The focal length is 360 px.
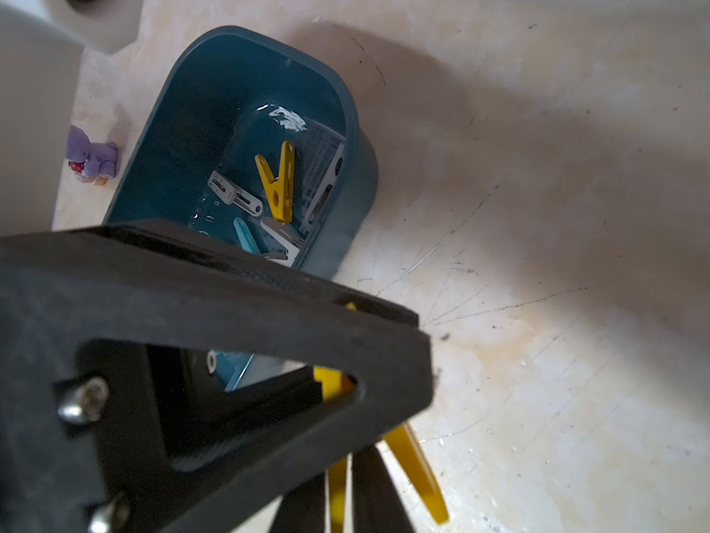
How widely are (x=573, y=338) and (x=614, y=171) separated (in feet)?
0.262

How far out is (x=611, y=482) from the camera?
17.7 centimetres

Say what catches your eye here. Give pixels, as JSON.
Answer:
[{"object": "storage box", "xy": [359, 184]}]

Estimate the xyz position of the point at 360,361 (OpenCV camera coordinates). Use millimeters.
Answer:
(1, 17, 71)

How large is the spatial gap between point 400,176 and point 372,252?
4.8 centimetres

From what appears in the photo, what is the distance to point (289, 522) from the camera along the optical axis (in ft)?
0.224

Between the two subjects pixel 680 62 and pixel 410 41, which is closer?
pixel 680 62

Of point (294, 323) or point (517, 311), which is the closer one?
point (294, 323)

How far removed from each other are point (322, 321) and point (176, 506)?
43 millimetres

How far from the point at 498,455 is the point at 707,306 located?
0.113m

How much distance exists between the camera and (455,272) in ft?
0.708

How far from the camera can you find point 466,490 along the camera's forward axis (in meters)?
0.201

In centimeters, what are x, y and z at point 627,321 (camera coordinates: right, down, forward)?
(12.8, 2.5, 18.1)

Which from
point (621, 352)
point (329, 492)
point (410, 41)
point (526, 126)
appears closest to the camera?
point (329, 492)

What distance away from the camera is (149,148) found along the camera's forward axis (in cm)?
25.2

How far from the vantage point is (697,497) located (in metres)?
0.165

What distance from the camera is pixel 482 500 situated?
19.7 centimetres

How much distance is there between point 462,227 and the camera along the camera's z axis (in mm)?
217
